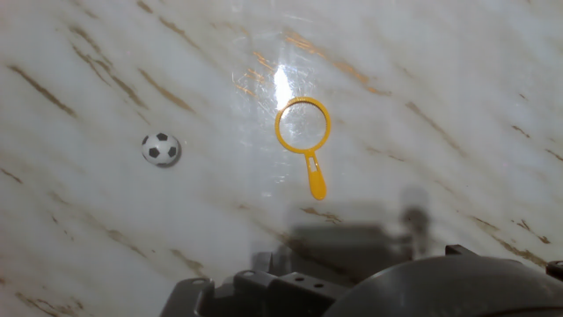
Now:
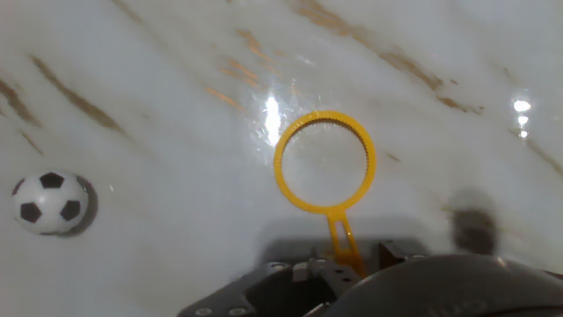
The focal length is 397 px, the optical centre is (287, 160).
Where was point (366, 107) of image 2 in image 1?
[325, 94]
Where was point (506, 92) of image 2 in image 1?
[404, 81]
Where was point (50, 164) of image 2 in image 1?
[154, 128]
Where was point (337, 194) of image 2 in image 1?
[310, 142]
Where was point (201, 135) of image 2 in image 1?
[234, 111]
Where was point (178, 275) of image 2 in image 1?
[225, 186]
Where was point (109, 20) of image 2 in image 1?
[181, 48]
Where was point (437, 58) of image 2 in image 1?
[365, 64]
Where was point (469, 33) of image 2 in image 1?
[383, 50]
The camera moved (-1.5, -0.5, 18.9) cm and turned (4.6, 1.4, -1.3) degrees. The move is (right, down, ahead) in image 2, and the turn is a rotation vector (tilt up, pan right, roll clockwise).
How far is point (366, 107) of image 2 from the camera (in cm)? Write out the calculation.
Same point in image 1: (325, 94)
Lens distortion: small
Without the rotation = (325, 94) rotated by (-4.6, -1.4, 1.3) degrees = (316, 127)
Shift in x = 316 - 366 = -50 px
Pixels from centre = 316 - 287 = 29 px
Depth = (focal length * move right - pixels from centre * move ahead) / shift = (397 * (-1.5) - 29 * 18.9) / (-50) = (-595.5 - 548.1) / (-50) = -1143.6 / (-50) = 22.9 cm
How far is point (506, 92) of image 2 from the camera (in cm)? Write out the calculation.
Same point in image 1: (404, 81)
Lens distortion: small
Without the rotation = (404, 81) rotated by (-4.6, -1.4, 1.3) degrees = (394, 117)
Shift in x = 394 - 506 = -112 px
Pixels from centre = 394 - 287 = 107 px
Depth = (focal length * move right - pixels from centre * move ahead) / shift = (397 * (-1.5) - 107 * 18.9) / (-112) = (-595.5 - 2022.3) / (-112) = -2617.8 / (-112) = 23.4 cm
